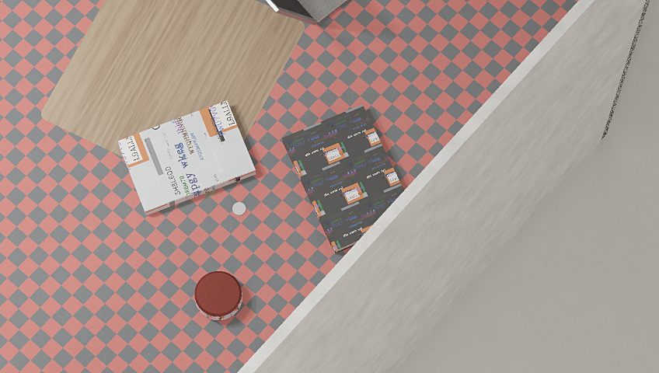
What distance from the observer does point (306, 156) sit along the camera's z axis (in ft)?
13.976

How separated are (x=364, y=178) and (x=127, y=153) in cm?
43.8

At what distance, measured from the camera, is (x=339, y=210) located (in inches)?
166.40

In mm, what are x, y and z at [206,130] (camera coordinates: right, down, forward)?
(-227, -102, 4272)

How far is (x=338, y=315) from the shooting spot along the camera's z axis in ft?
13.169

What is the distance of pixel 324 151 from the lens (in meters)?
4.263

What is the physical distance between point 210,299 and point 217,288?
24 mm

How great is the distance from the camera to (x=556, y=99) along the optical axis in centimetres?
430.6

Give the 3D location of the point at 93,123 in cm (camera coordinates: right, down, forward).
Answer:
(-43.8, -11.8, 430.3)

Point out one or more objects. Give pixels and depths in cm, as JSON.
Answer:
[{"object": "can", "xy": [218, 295], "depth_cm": 416.0}]

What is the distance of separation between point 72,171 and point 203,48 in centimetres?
34.0

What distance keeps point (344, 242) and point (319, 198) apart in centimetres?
9.7

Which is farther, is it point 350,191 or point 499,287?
point 499,287

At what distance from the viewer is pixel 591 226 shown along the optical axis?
504.7 centimetres

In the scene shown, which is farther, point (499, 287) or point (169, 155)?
point (499, 287)

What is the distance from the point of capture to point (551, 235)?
504.0 cm

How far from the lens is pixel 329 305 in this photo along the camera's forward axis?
12.769ft
